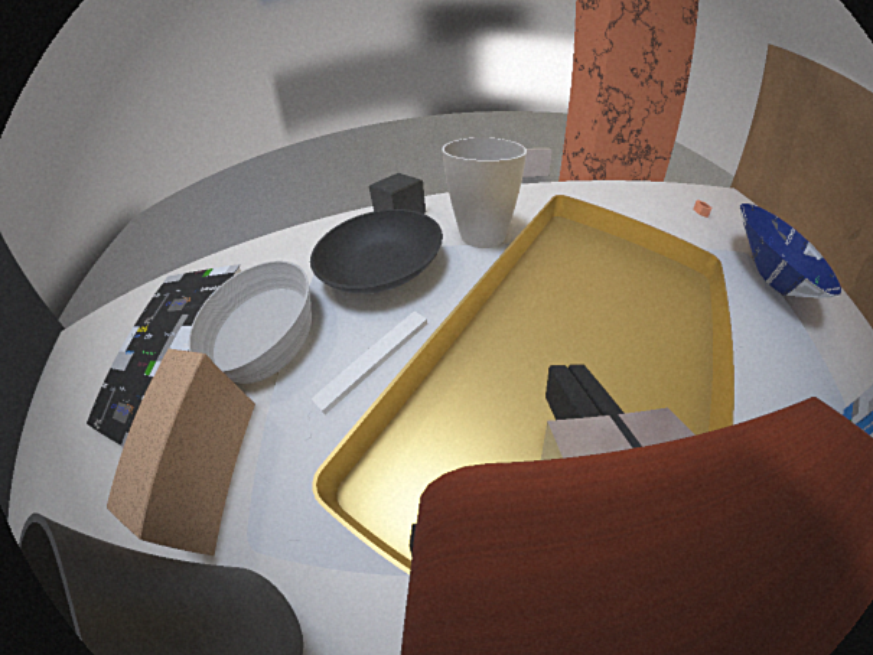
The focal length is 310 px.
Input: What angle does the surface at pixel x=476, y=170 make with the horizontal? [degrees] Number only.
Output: 87
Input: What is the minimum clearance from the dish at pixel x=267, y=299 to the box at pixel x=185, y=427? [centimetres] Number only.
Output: 0.4
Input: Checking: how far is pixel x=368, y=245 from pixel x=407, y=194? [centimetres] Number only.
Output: 6.3
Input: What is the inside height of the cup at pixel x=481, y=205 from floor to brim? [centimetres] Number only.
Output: 8.0
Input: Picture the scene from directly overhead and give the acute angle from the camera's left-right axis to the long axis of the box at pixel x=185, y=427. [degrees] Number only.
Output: 84
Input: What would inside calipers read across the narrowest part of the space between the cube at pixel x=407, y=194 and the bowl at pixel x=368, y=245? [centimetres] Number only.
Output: 0.7
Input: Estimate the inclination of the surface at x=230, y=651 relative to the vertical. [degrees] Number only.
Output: 0
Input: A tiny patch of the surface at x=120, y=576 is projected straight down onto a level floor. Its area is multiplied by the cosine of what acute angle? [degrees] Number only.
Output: 90
